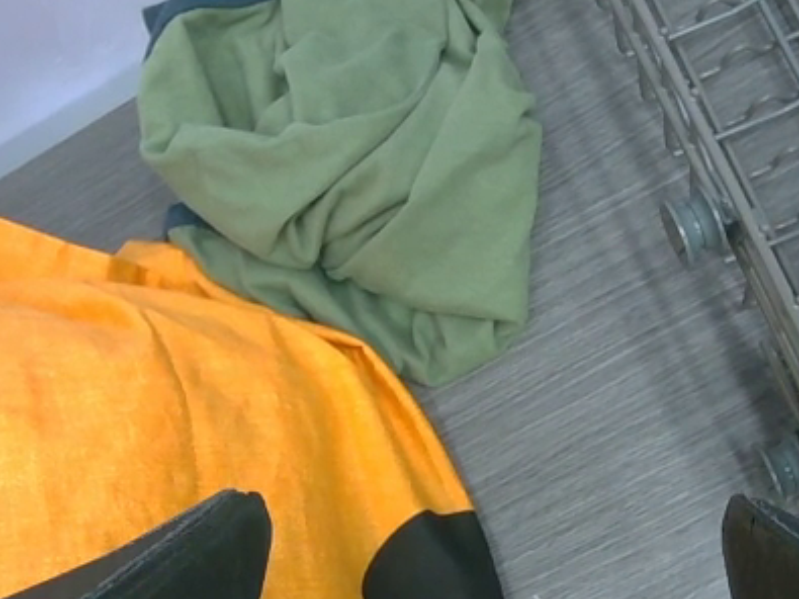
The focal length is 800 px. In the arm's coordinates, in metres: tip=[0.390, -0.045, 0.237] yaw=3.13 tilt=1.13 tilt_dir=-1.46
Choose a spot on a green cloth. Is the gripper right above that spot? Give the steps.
Green cloth: pixel (340, 128)
Spot straight below the gripper: (616, 568)
Error right in the image: about -0.103 m
Error up in the image: about 0.183 m
Image right, in the arm's axes = (cos(yaw), sin(yaw)) = (cos(3.13), sin(3.13)) = (-1.000, 0.012)
Image up, in the arm's axes = (-sin(yaw), cos(yaw)) = (-0.012, -1.000)
Move = error right * image right + error up * image up = -0.103 * (-1.000, 0.012) + 0.183 * (-0.012, -1.000) = (0.101, -0.184) m
Goal = tip + move = (0.390, -0.045) + (0.101, -0.184) = (0.491, -0.229) m
Length of the move = sqrt(0.101^2 + (-0.184)^2) = 0.210 m
Lined up (within 0.02 m)? 0.210 >= 0.02, so no
